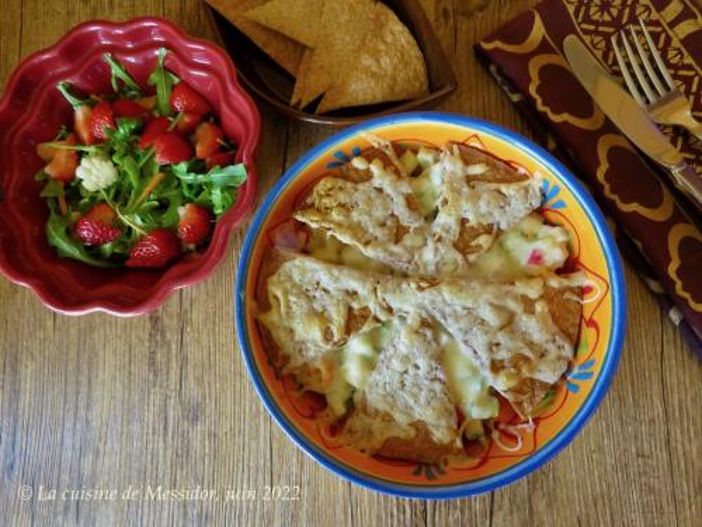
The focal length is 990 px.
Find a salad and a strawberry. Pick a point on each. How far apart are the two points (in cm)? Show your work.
Salad: pixel (138, 172), depth ≈ 57.8 cm
Strawberry: pixel (155, 249), depth ≈ 56.6 cm
Gap in the image plane ≈ 4.7 cm
Depth gap = 57.8 − 56.6 = 1.2 cm
Total distance = √(gap in the image plane² + depth gap²) = √(4.7² + 1.2²) = 4.9 cm
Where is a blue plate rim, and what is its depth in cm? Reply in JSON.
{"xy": [600, 378], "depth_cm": 52.7}
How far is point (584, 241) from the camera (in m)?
0.543
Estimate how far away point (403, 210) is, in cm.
55.5
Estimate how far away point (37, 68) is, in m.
0.572
